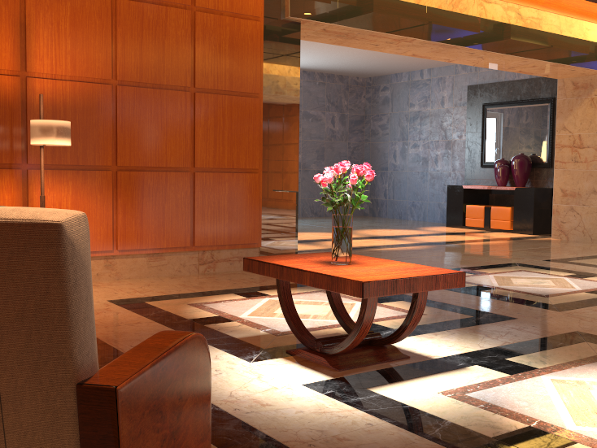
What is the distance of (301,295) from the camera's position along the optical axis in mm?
6235

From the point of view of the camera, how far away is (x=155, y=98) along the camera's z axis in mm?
7077

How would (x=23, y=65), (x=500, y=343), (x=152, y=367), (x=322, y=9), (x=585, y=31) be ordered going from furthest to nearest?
1. (x=585, y=31)
2. (x=322, y=9)
3. (x=23, y=65)
4. (x=500, y=343)
5. (x=152, y=367)

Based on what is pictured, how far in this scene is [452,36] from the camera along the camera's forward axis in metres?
9.19

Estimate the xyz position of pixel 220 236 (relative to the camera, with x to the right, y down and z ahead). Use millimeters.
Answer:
(-815, 127, 7564)

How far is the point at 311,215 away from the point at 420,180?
276 cm

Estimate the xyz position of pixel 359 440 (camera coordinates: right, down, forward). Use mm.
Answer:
(244, 859, 2849)

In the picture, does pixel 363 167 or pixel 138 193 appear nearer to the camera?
pixel 363 167

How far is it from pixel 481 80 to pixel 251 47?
8.53 metres

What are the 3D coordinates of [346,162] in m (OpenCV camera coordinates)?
(0.28, -0.35, 4.12)

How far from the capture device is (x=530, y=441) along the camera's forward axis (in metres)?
2.83

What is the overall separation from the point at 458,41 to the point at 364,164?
18.9 ft

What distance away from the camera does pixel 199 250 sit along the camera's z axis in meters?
7.47

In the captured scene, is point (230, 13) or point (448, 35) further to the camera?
point (448, 35)

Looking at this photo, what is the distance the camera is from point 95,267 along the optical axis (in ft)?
22.7

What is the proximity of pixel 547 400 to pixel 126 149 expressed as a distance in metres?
4.82

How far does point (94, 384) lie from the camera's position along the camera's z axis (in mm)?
1650

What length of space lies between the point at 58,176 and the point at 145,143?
2.90 feet

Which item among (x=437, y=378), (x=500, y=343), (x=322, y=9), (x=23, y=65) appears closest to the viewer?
(x=437, y=378)

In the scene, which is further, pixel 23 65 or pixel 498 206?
pixel 498 206

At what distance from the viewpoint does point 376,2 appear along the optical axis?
846 centimetres

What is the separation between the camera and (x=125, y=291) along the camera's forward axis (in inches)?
251

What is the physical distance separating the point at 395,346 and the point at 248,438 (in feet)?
5.17
